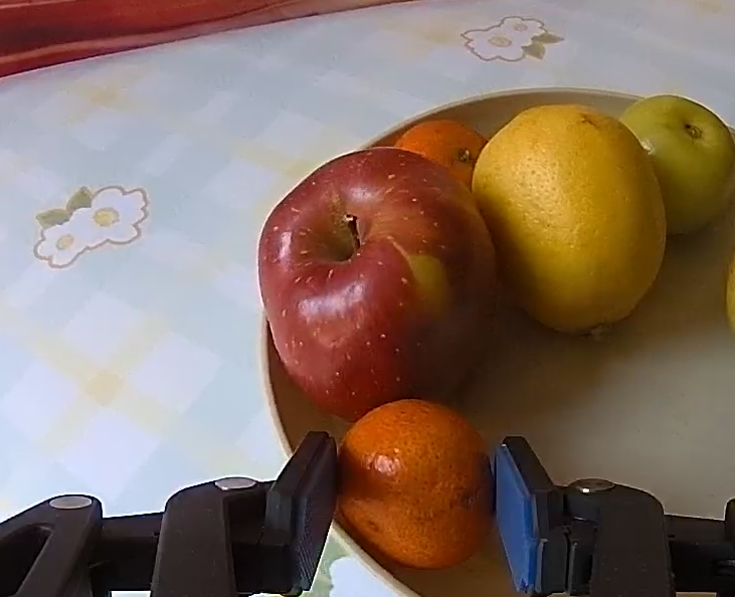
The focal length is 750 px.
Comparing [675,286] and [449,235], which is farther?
[675,286]

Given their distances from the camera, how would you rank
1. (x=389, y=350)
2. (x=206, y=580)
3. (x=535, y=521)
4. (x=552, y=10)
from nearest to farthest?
(x=206, y=580)
(x=535, y=521)
(x=389, y=350)
(x=552, y=10)

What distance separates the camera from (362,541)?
0.158 m

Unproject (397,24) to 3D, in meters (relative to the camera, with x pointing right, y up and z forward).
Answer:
(0.013, 0.131, 0.344)

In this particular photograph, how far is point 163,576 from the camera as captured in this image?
3.06 inches

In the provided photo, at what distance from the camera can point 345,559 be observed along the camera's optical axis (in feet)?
0.621

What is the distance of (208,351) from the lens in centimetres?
23.0

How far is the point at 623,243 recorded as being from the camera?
19.3cm

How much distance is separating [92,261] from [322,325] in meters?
0.124

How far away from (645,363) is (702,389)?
0.065 feet

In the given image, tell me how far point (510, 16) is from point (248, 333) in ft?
0.700

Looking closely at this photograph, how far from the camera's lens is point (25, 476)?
205 millimetres

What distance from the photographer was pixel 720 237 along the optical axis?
242mm

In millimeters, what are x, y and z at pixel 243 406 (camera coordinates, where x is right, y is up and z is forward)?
(-36, -32, 219)

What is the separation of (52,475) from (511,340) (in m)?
0.143

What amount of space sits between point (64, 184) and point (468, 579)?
21.5cm

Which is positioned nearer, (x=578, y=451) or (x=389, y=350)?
(x=389, y=350)

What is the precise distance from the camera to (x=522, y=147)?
198mm

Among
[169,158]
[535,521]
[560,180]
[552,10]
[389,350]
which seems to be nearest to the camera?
[535,521]

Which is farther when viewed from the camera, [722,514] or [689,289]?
[689,289]

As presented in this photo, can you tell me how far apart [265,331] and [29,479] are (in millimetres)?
87

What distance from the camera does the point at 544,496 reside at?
0.113 metres

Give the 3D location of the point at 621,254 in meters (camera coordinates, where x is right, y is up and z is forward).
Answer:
(0.068, 0.012, 0.194)
